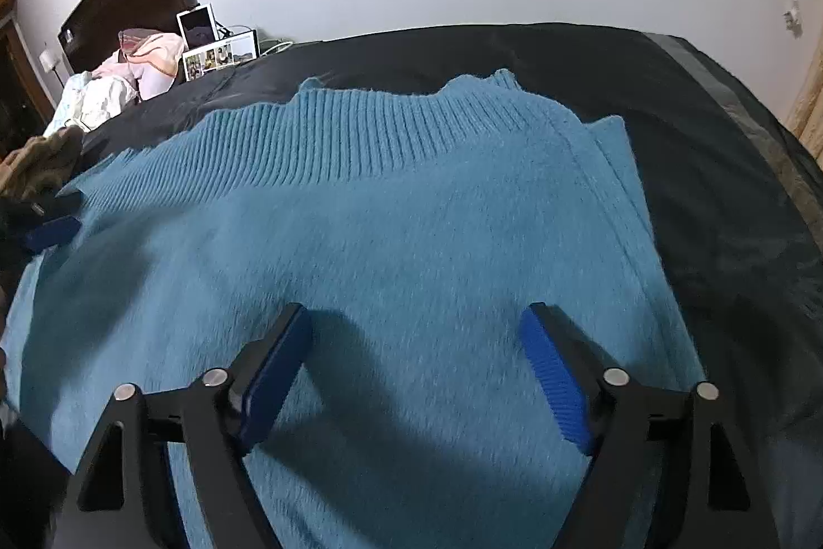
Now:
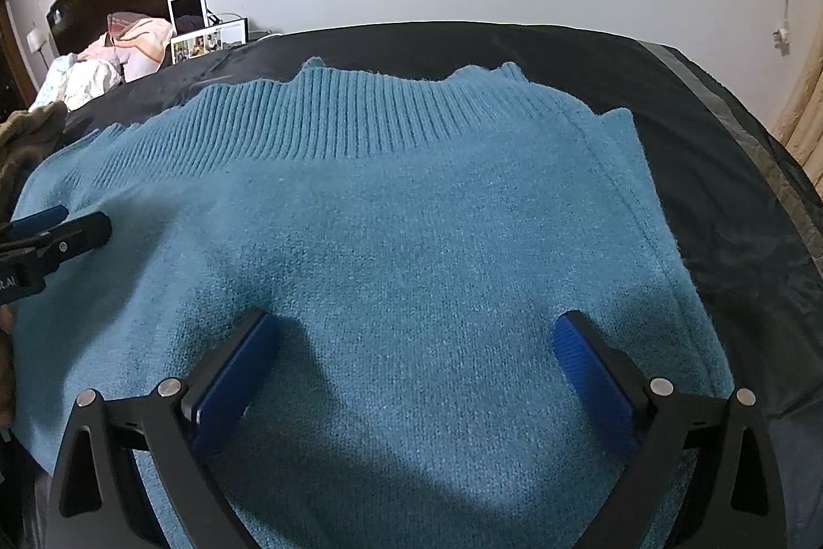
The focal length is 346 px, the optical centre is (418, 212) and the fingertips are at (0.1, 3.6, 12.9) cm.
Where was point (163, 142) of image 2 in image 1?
[172, 168]
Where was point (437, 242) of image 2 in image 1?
[417, 264]
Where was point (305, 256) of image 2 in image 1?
[294, 280]
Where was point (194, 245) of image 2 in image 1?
[199, 273]
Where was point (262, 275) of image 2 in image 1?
[255, 298]
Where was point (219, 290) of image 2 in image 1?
[220, 313]
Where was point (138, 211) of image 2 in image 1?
[149, 238]
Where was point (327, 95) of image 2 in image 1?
[322, 117]
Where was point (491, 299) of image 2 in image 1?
[466, 318]
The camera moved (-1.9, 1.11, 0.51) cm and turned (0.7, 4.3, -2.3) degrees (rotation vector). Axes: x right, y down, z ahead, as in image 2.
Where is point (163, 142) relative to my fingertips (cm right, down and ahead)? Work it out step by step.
Match in image 1: (172, 168)
Lens distortion: too large to triangulate
Depth ≈ 18.6 cm
Right of the camera ≈ -17.5 cm
Down from the camera ≈ -4.8 cm
From the fingertips = (right, down, depth) - fingertips = (-17.5, -4.8, 18.6) - (0.1, 3.6, 12.9) = (-17.6, -8.4, 5.7) cm
Would closing now pinch that exact spot? no
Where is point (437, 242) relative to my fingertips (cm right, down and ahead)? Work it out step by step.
Match in image 1: (417, 264)
Lens distortion: small
Corrected for the turn = (417, 264) rotated by (-0.7, -4.3, 2.3) degrees = (389, 268)
Parallax in x = 389 - 437 = -48 px
Pixels from centre = 389 - 418 = -29 px
Depth = (focal length * move right - pixels from centre * move ahead) / parallax = (346 * (-1.9) - (-29) * 0.51) / (-48) = (-657.4 - (-14.79)) / (-48) = -642.61 / (-48) = 13.4 cm
Right of the camera = (x - centre x) * depth / focal length = (437 - 418) * 13.4 / 346 = 0.7 cm
Down from the camera = (y - centre y) * depth / focal length = (242 - 212) * 13.4 / 346 = 1.2 cm
From the fingertips = (right, down, depth) - fingertips = (0.7, 1.2, 13.4) - (0.1, 3.6, 12.9) = (0.6, -2.4, 0.5) cm
Would closing now pinch that exact spot? no
